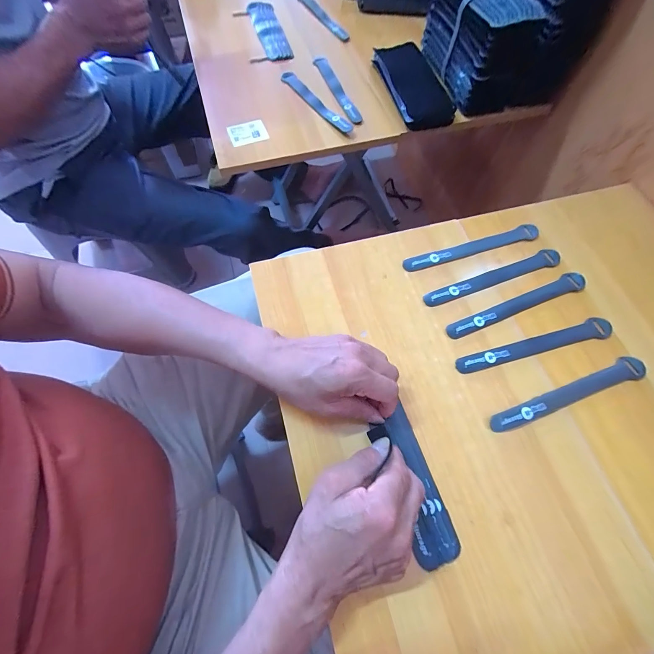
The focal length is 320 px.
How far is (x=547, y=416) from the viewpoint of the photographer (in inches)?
13.53

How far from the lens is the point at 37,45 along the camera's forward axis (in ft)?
1.551

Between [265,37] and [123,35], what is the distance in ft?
0.852

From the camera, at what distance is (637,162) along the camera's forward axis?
18.81 inches

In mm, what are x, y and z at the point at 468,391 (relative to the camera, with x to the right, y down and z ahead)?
(157, 72, 355)

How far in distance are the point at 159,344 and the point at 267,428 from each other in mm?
509

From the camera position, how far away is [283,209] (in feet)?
3.796

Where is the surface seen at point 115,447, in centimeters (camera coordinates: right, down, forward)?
(-18.9, 10.7, 28.4)

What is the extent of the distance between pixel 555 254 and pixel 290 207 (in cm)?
90.6

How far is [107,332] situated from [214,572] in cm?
29.1

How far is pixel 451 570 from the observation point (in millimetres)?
287

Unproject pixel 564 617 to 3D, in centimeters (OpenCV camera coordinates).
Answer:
(20.6, 25.1, 27.6)

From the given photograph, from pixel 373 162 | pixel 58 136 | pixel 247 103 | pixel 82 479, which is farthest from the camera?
pixel 373 162

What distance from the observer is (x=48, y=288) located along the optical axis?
0.934 feet

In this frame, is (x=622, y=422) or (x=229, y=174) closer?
(x=622, y=422)

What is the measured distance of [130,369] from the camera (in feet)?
1.325

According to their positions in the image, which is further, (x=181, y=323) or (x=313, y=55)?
(x=313, y=55)

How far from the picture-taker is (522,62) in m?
0.512

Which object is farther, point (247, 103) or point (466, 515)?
point (247, 103)

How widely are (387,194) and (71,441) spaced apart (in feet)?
3.821

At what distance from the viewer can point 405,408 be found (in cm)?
34.2

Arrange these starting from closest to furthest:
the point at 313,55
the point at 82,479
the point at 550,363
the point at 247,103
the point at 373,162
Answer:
the point at 82,479, the point at 550,363, the point at 313,55, the point at 247,103, the point at 373,162

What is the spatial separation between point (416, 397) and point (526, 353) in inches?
5.78
